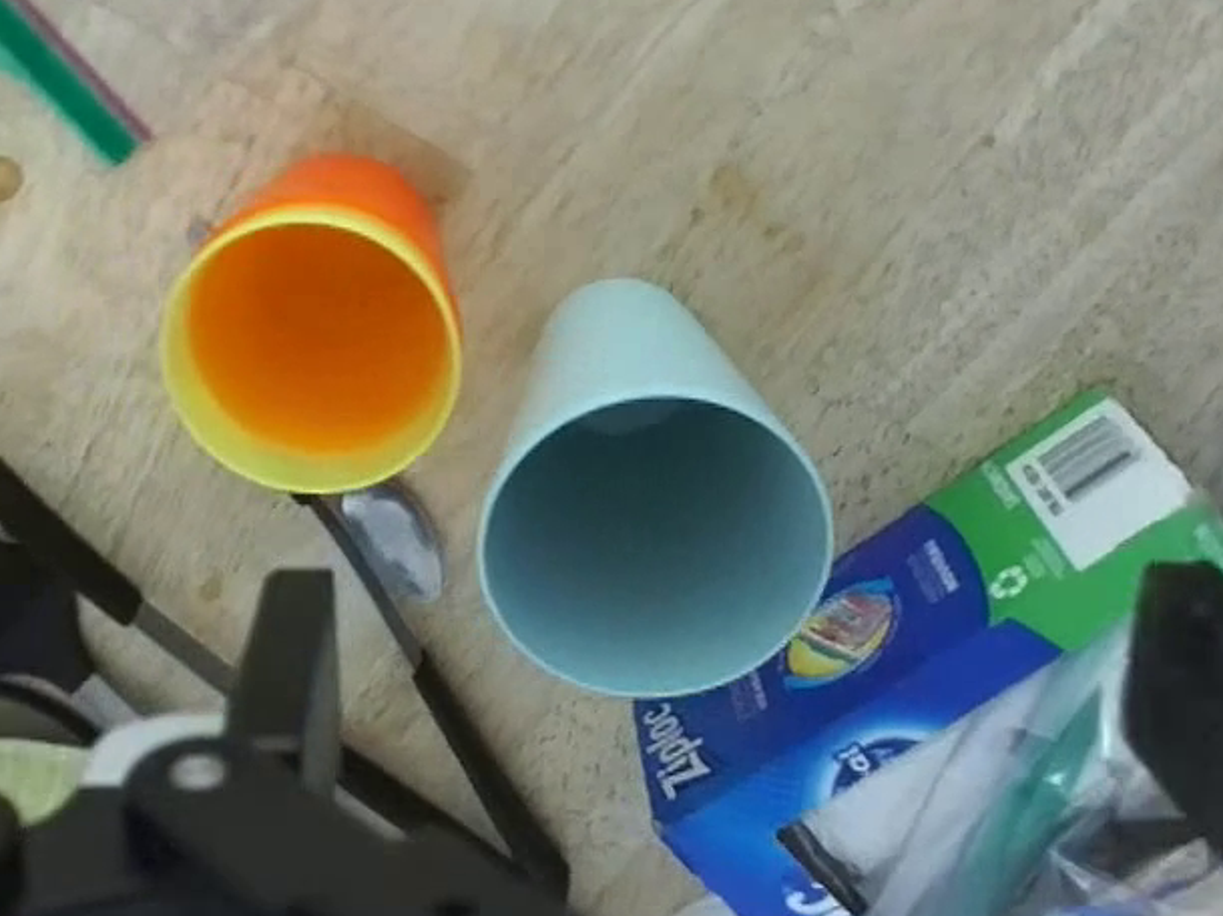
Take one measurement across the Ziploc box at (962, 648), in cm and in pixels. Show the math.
Physical size ≈ 18.9 cm
Opposite edges: (686, 863), (1184, 476)
Apparent size = √((1184 − 686)² + (863 − 476)²) = 631 px
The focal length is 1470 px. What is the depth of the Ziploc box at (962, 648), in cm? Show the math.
Depth = focal length × physical size ÷ apparent size = 1470 × 18.9 ÷ 631 = 44.0 cm
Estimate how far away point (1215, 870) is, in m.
0.463
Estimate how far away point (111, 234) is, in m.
0.468
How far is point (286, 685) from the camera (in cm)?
13.1
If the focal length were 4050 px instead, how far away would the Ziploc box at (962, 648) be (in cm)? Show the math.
Depth = focal length × physical size ÷ apparent size = 4050 × 18.9 ÷ 631 = 121.3 cm
